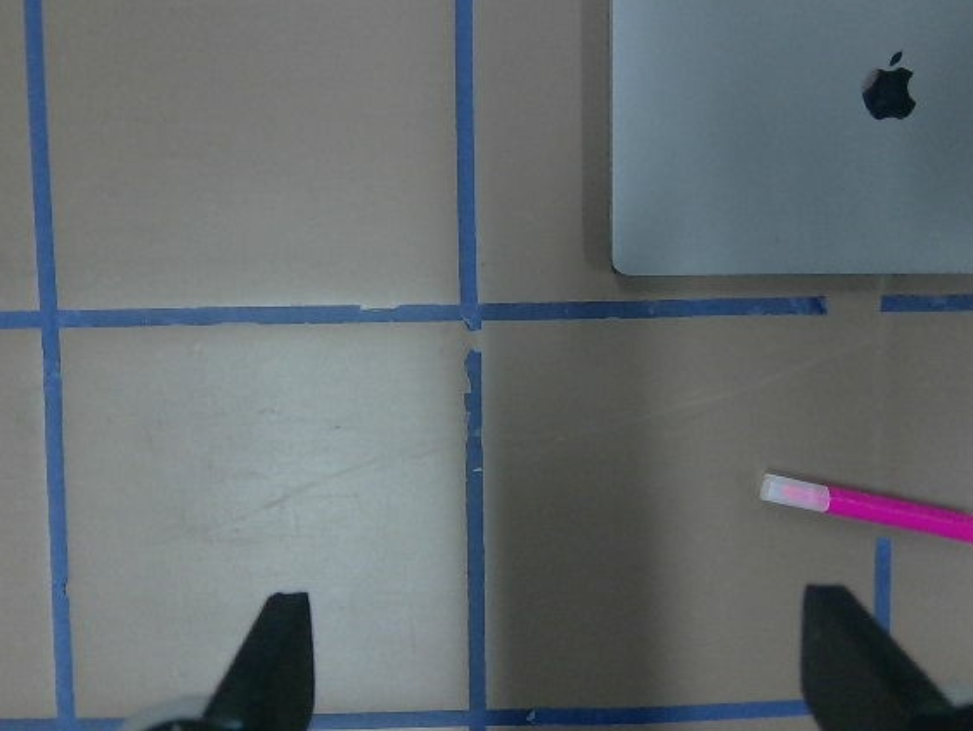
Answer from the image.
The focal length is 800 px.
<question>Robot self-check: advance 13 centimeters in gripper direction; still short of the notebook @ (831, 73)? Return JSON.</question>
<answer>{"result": true}</answer>
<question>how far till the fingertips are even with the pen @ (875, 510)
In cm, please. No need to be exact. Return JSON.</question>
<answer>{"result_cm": 29}</answer>
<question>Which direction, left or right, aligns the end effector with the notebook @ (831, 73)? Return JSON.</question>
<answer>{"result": "right"}</answer>
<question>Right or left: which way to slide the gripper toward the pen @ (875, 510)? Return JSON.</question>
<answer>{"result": "right"}</answer>
